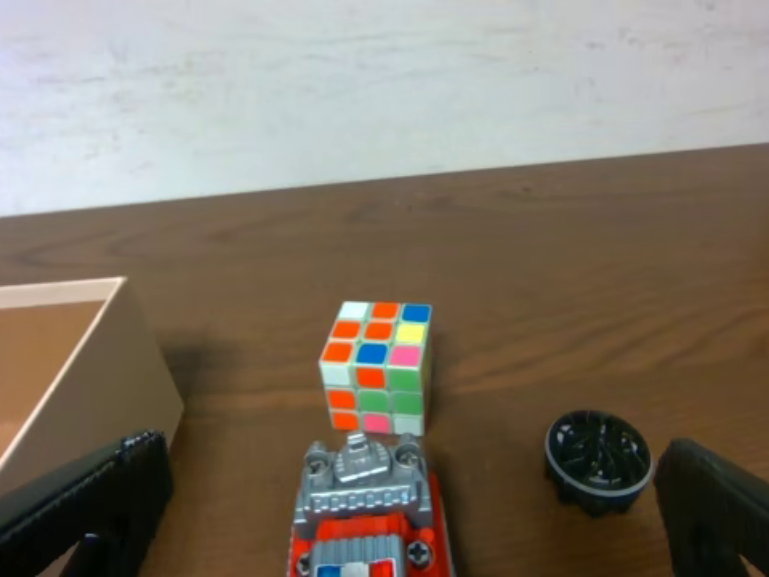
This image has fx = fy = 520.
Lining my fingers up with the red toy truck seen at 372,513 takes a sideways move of 1.4 centimetres left.
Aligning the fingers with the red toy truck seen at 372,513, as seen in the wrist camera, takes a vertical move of 9.0 centimetres down.
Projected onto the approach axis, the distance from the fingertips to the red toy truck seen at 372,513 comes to 7.3 centimetres.
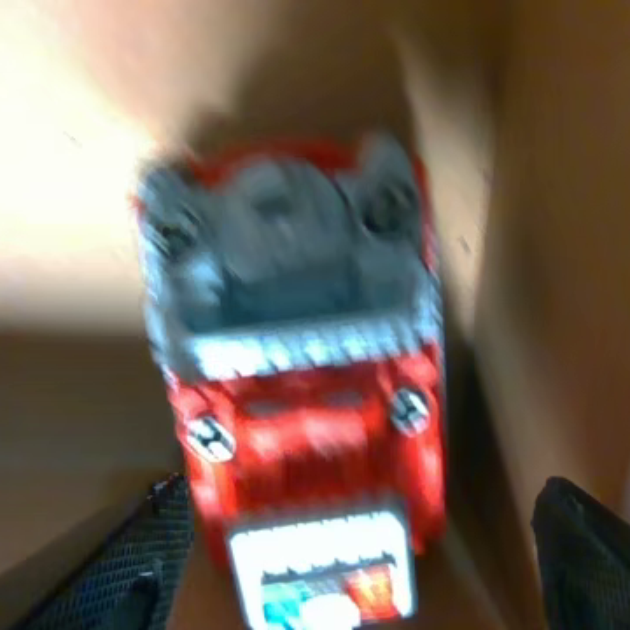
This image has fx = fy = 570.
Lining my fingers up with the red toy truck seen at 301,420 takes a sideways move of 1.1 centimetres left.
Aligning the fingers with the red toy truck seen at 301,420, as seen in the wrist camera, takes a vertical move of 0.5 centimetres up.
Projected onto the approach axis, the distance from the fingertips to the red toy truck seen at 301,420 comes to 2.1 centimetres.
